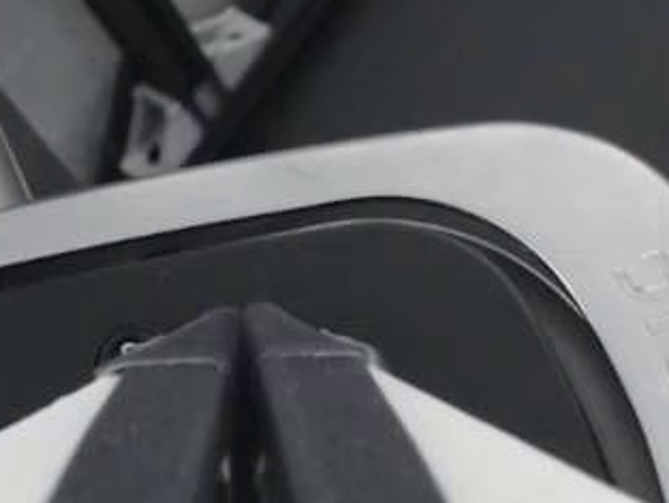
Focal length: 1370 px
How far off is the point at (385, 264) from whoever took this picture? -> approximately 16.7 cm
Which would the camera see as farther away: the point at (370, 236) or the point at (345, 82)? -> the point at (345, 82)
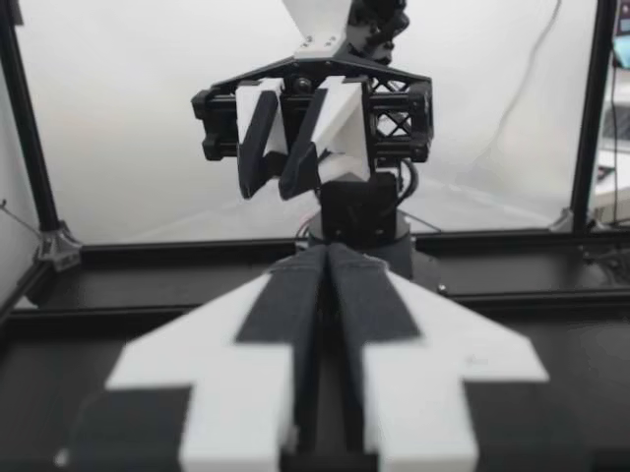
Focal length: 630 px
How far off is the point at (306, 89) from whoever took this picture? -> approximately 30.8 cm
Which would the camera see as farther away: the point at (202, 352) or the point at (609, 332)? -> the point at (609, 332)
